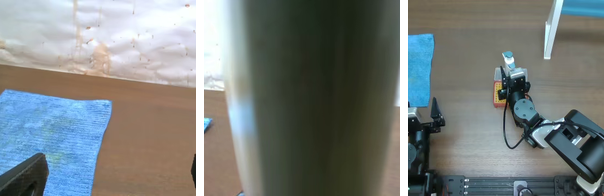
Q1. Depth difference? the surface at (x=74, y=57) vs. the surface at (x=143, y=146). Report lengths in centimetres. Digits only.
A1. 28.7

Q2. In this picture, how far from the camera is the cloth at (x=27, y=136) in centimetres? Digits only.
A2. 35.4

Q3. Measure how far the surface at (x=52, y=178) and the cloth at (x=27, y=136) are from each other. Report lengths in centimetres. Digits only.
A3. 11.4

Q4. Say the depth of the surface at (x=46, y=61). Report lengths in centimetres. Digits only.
A4. 65.6

Q5. How long would a straight line from the surface at (x=119, y=76) to the surface at (x=143, y=146) be in centimetres? Digits only.
A5. 32.7

Q6. If I'm looking through this camera, how far away is the surface at (x=52, y=178) in centimetres? Digits only.
A6. 27.5

